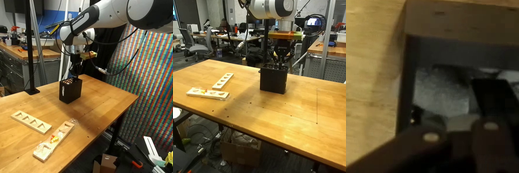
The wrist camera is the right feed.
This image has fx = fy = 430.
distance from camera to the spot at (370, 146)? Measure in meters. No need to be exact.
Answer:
~0.32 meters.
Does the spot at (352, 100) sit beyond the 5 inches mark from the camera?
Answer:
Yes.
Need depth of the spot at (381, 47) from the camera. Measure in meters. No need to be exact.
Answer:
~0.29 meters.
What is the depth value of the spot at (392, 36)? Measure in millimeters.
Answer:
~292 millimeters.
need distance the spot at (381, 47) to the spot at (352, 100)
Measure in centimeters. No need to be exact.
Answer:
~4 centimeters.
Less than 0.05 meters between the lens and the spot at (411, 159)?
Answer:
No.
